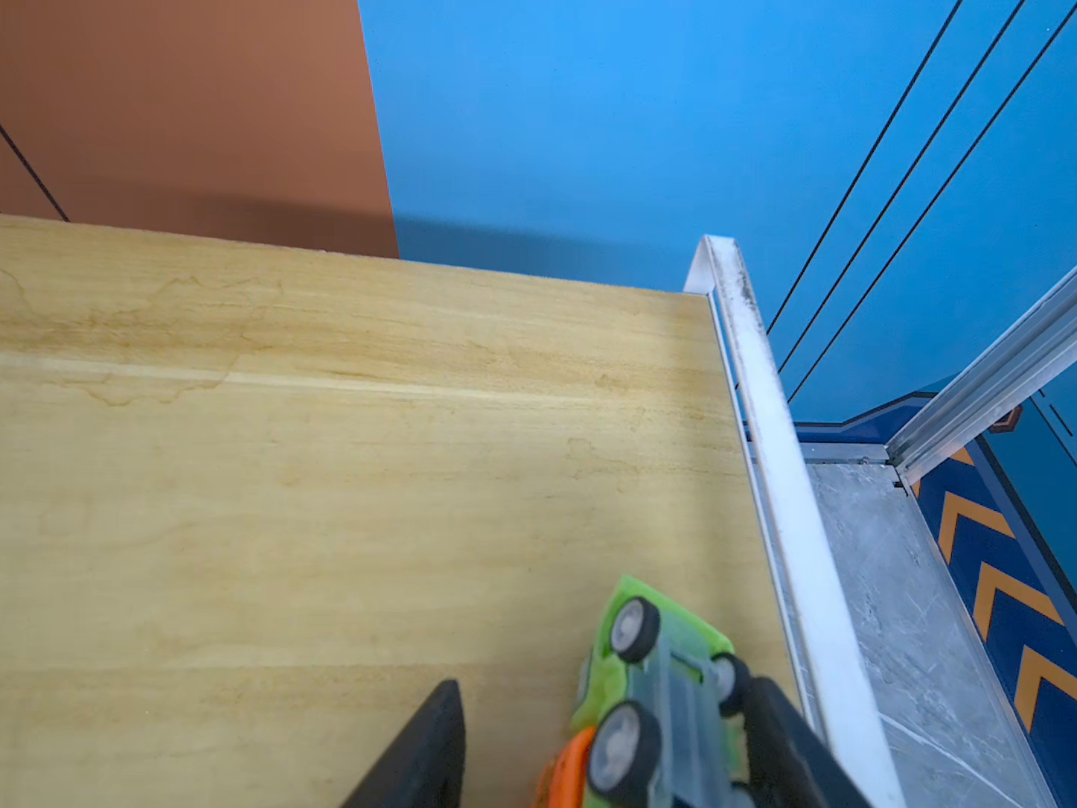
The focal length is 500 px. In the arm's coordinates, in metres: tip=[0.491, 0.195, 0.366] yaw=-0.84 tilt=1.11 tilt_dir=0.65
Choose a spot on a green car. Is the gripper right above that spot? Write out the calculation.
Green car: at (660, 728)
Going straight down, the gripper lands at: (598, 702)
Gap right in the picture ≈ 0.006 m
Gap up in the picture ≈ -0.007 m
Picture right, in the arm's axes = (cos(yaw), sin(yaw)) = (cos(-0.84), sin(-0.84)) = (0.667, -0.745)
Picture up, in the arm's axes = (-sin(yaw), cos(yaw)) = (0.745, 0.667)
Move = gap right × picture right + gap up × picture up = 0.006 × (0.667, -0.745) + (-0.007) × (0.745, 0.667) = (-0.001, -0.009) m
New position = tip + move = (0.491, 0.195) + (-0.001, -0.009) = (0.490, 0.186) m
Distance to move = √((-0.001)² + (-0.009)²) = 0.009 m
Lined up (within 0.02 m)? 0.009 < 0.02, so yes
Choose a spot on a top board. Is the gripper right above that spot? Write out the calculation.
Top board: at (294, 486)
Going straight down, the gripper lands at: (598, 702)
Gap right in the picture ≈ -0.074 m
Gap up in the picture ≈ 0.046 m
Picture right, in the arm's axes = (cos(yaw), sin(yaw)) = (cos(-0.84), sin(-0.84)) = (0.667, -0.745)
Picture up, in the arm's axes = (-sin(yaw), cos(yaw)) = (0.745, 0.667)
Move = gap right × picture right + gap up × picture up = -0.074 × (0.667, -0.745) + 0.046 × (0.745, 0.667) = (-0.015, 0.086) m
New position = tip + move = (0.491, 0.195) + (-0.015, 0.086) = (0.476, 0.281) m
Distance to move = √((-0.015)² + 0.086²) = 0.087 m
Lined up (within 0.02 m)? 0.087 ≥ 0.02, so no
